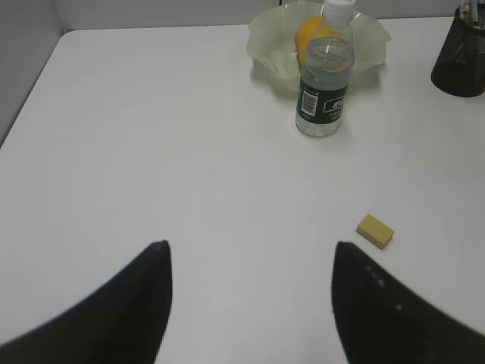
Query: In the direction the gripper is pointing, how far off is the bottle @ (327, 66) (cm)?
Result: Roughly 32.6cm ahead of the tips.
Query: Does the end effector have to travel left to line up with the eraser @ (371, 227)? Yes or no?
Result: no
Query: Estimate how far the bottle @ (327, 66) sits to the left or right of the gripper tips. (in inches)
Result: That's 3.5in right.
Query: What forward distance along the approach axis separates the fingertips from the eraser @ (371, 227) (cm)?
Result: 23.6cm ahead.
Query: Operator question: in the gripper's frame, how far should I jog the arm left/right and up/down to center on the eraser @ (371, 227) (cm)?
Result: It's 12.7cm right and 11.7cm down in the gripper's frame.
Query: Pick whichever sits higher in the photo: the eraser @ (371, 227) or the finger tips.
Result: The eraser @ (371, 227) is higher in the photo.
